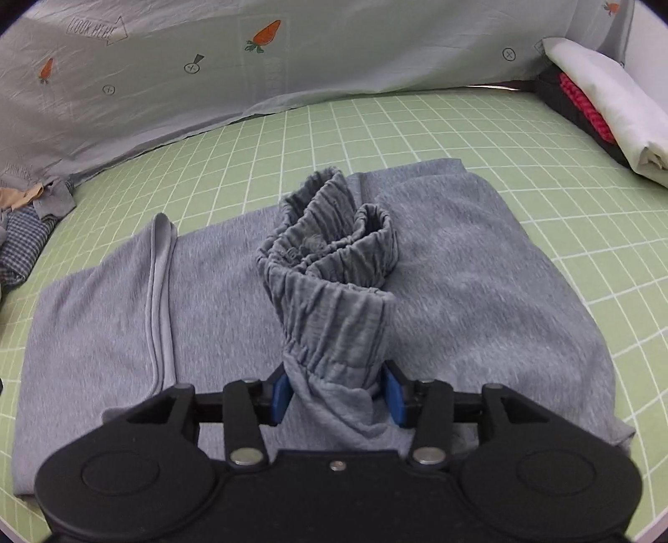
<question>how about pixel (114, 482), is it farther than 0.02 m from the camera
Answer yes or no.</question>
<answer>yes</answer>
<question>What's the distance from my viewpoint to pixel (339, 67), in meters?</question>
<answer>Its depth is about 0.415 m.</answer>
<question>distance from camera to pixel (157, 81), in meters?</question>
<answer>That's 0.377 m.</answer>
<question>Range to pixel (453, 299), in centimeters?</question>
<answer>17.3 cm or so.</answer>
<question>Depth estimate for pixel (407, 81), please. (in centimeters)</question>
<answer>Pixel (407, 81) sits about 42.7 cm away.</answer>
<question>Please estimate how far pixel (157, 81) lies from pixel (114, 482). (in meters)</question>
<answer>Roughly 0.590 m in a straight line.</answer>
